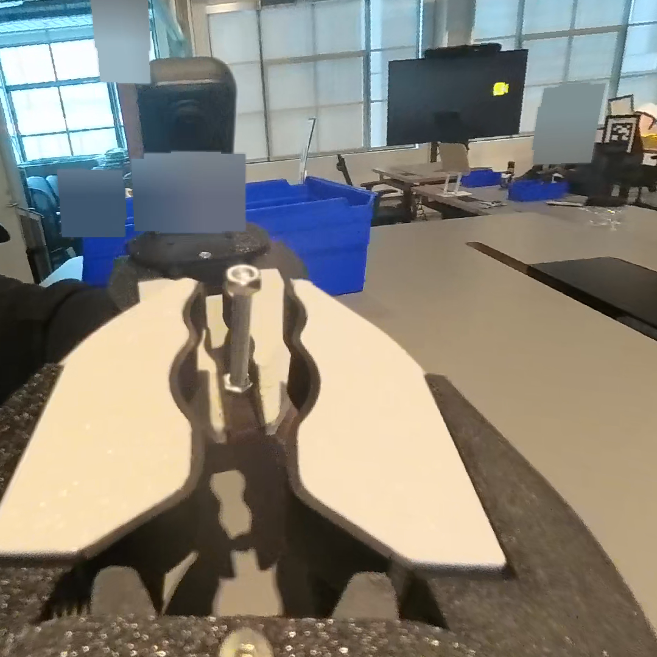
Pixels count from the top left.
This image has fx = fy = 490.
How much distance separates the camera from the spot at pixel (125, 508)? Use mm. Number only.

63

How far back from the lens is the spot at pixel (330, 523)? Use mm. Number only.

69

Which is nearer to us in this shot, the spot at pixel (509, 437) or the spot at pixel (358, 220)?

spot at pixel (509, 437)

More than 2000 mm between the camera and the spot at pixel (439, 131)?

Yep

